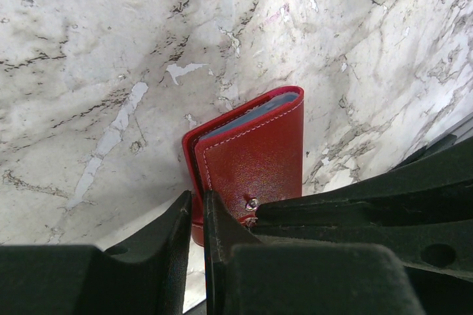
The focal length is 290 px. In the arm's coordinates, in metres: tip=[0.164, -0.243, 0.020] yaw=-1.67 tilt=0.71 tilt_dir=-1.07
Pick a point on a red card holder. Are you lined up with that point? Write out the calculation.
Red card holder: at (243, 154)
Where the gripper would land if lowered vertically: (186, 186)
Offset right in the image ≈ 0.022 m
Offset up in the image ≈ 0.021 m
Image right, in the arm's axes = (cos(yaw), sin(yaw)) = (cos(-1.67), sin(-1.67)) = (-0.099, -0.995)
Image up, in the arm's axes = (-sin(yaw), cos(yaw)) = (0.995, -0.099)
Move = offset right × image right + offset up × image up = 0.022 × (-0.099, -0.995) + 0.021 × (0.995, -0.099) = (0.019, -0.024) m
Goal = tip + move = (0.164, -0.243) + (0.019, -0.024) = (0.183, -0.267) m
Length of the move = √(0.019² + (-0.024)²) = 0.031 m
Lined up (within 0.02 m)? 0.031 ≥ 0.02, so no
